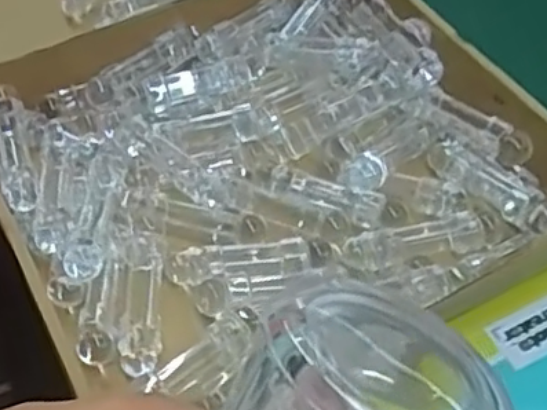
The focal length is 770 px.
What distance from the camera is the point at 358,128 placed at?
50.7cm

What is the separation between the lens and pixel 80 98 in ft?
1.693

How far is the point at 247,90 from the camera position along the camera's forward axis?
51.1 centimetres

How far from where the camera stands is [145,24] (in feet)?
1.686

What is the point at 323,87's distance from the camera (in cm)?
53.4

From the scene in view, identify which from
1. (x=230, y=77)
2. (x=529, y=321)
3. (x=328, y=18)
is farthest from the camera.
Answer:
(x=328, y=18)

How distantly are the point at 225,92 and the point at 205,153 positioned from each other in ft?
0.161

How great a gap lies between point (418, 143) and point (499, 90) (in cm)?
5.9

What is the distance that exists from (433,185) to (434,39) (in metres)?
0.098

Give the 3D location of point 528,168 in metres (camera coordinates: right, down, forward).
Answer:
(0.153, -0.023, 0.483)

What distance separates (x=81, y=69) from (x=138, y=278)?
0.501 ft

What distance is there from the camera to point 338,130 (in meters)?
0.505

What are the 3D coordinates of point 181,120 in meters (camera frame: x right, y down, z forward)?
(-0.062, -0.056, 0.506)

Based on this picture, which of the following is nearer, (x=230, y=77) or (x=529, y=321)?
(x=529, y=321)

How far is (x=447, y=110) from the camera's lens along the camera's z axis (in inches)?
20.00

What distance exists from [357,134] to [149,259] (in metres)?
0.161

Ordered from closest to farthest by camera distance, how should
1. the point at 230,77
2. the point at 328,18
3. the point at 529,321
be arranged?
the point at 529,321, the point at 230,77, the point at 328,18

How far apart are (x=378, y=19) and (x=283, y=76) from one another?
0.268 feet

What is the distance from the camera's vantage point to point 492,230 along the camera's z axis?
467 mm

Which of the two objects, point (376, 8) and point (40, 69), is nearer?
point (40, 69)

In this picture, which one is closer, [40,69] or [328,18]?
[40,69]

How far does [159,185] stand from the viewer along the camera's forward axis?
47.1cm

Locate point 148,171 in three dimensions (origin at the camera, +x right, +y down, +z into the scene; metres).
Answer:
(-0.080, -0.021, 0.481)
